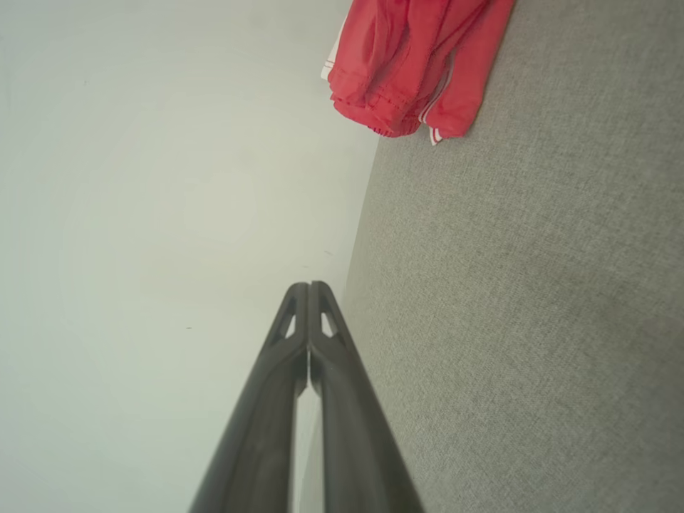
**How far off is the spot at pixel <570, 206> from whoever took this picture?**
about 6.2 inches

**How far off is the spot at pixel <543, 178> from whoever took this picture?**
about 6.9 inches

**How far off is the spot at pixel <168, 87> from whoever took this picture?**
about 20.6 inches

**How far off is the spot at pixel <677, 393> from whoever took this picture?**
about 4.2 inches

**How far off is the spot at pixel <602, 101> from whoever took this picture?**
about 6.0 inches

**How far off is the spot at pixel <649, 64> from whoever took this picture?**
about 5.4 inches

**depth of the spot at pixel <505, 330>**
about 7.1 inches

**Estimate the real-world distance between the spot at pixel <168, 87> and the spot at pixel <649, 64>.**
about 22.4 inches

